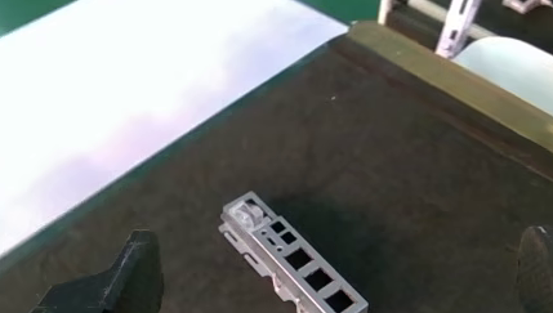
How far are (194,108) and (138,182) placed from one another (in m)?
0.15

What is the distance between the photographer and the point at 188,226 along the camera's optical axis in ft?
1.40

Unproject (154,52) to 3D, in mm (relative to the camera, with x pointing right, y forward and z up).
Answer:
(-132, 634, 112)

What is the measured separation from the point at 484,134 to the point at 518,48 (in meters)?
0.20

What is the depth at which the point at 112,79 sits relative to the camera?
1.977 feet

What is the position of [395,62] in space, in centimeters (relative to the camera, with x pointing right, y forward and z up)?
(11.4, 54.4, 8.9)

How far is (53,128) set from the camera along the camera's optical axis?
21.83 inches

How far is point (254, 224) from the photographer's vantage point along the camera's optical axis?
1.286 ft

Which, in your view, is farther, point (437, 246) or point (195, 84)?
point (195, 84)

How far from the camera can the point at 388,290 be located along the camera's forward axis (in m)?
0.39

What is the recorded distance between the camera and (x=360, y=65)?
55.1 cm

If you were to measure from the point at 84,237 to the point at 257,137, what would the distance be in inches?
6.46

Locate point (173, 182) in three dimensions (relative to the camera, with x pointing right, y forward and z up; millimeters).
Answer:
(-83, 458, -22)

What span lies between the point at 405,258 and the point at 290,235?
3.49 inches

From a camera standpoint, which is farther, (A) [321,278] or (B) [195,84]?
(B) [195,84]

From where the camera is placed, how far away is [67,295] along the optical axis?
0.399 ft

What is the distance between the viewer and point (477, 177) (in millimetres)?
454

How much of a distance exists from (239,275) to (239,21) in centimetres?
37.3

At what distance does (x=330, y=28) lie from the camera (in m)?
0.68

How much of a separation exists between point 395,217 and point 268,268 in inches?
4.38

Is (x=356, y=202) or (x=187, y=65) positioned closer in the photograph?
(x=356, y=202)
